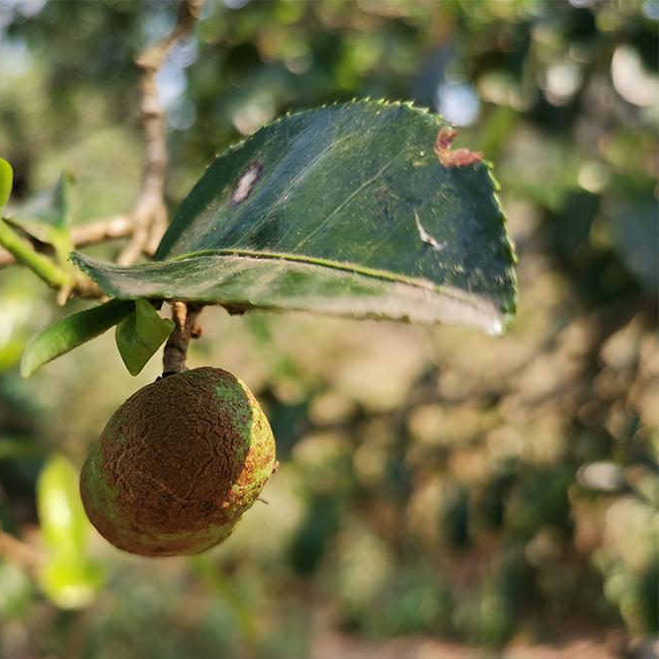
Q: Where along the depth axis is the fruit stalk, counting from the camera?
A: The picture puts the fruit stalk at a depth of 208 mm.
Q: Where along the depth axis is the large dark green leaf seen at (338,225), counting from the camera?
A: The picture puts the large dark green leaf seen at (338,225) at a depth of 182 mm.
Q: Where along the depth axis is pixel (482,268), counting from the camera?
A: The picture puts pixel (482,268) at a depth of 170 mm.
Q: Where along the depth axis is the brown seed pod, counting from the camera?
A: The picture puts the brown seed pod at a depth of 197 mm.
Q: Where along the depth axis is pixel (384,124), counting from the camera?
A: The picture puts pixel (384,124) at a depth of 192 mm.
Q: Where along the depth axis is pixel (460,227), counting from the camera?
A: The picture puts pixel (460,227) at a depth of 174 mm.
